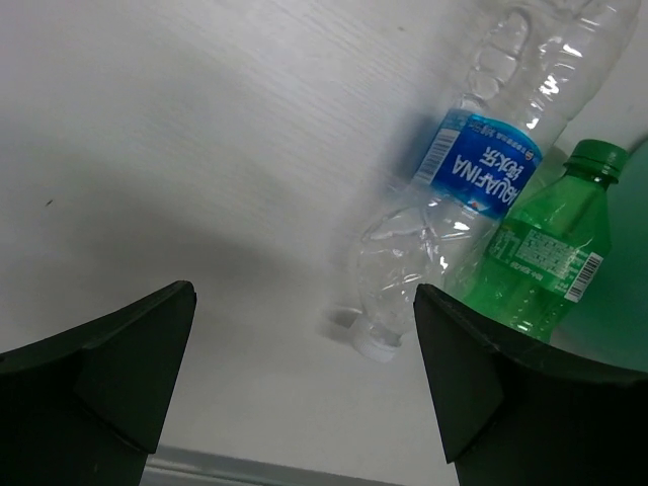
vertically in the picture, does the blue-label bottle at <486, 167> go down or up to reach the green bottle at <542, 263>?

Down

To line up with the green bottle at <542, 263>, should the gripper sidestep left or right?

Right

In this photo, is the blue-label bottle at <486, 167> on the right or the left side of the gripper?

Right

